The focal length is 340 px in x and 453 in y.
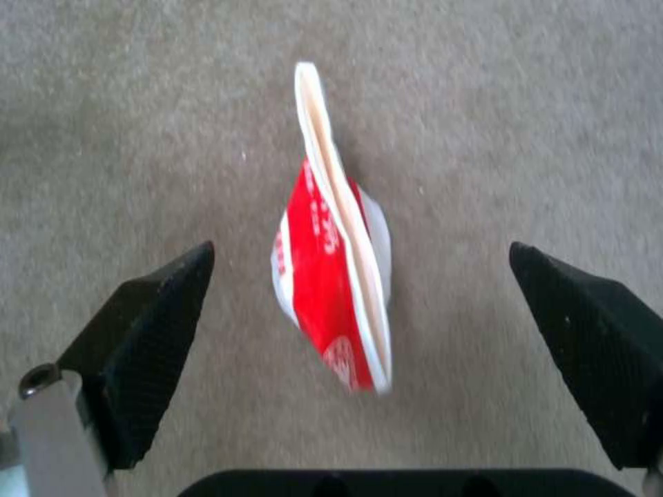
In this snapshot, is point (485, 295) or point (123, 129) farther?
point (123, 129)

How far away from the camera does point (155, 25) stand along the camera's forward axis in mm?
333

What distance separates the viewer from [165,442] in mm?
237

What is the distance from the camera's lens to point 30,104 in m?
0.311

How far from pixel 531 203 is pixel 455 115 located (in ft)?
0.279

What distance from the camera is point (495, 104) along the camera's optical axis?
30.3 centimetres

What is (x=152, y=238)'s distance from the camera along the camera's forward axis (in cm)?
27.4

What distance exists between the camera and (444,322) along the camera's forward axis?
256mm

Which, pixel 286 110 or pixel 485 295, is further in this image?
pixel 286 110

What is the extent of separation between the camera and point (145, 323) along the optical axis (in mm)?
82

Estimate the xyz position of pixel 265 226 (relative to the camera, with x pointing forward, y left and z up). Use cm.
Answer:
(27.7, 5.5, 1.3)

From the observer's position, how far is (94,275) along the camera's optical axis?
0.267 m

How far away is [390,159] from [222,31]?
192 millimetres

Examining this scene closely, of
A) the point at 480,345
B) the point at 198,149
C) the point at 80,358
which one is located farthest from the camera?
the point at 198,149

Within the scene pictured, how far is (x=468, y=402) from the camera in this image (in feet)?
0.796

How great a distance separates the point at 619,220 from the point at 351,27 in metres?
0.267

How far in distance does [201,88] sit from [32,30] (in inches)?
7.39

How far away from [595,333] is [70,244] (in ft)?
1.114

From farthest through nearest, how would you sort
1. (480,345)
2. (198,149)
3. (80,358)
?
(198,149) > (480,345) > (80,358)

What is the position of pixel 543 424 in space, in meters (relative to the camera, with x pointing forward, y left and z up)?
(0.239, -0.151, -0.095)

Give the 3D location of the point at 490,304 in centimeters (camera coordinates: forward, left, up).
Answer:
(25.9, -12.2, -3.3)

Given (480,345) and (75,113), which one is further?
(75,113)

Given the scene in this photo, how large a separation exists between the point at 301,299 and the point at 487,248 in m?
0.156
